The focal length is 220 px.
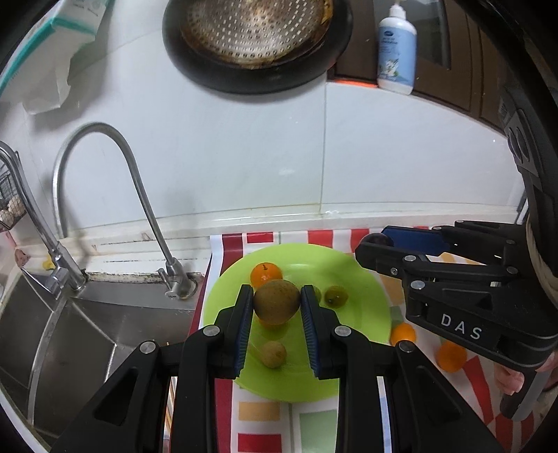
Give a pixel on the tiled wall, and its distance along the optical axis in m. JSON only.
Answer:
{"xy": [279, 156], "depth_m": 0.278}

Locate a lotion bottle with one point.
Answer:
[397,49]

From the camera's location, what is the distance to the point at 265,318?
113 mm

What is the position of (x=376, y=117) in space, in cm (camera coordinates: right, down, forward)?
(13.9, -16.6, 24.1)

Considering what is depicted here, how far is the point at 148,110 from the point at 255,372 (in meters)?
0.343

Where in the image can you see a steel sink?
(69,334)

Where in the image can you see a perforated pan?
[258,38]

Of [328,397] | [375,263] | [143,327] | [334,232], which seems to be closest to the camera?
[375,263]

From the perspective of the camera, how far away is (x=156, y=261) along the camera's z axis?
1.090ft

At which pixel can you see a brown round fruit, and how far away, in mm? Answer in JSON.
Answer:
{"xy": [276, 301], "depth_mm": 110}

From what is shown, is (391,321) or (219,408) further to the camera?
(391,321)

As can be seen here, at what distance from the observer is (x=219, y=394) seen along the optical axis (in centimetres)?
17.1

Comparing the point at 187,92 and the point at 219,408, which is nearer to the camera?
the point at 219,408

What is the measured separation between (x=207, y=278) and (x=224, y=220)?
9.6 cm

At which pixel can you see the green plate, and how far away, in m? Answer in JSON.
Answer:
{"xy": [362, 300], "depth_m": 0.243}

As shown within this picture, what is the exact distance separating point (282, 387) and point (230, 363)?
5.49 inches

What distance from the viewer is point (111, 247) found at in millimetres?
339

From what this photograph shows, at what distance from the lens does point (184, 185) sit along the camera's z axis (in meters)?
0.294

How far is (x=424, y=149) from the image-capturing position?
0.268 metres

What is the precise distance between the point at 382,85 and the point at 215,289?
1.245 feet

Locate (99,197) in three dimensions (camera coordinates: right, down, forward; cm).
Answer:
(-32.1, -7.2, 28.6)

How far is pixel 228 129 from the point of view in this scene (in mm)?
249

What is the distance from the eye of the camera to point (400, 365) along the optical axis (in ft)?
0.185
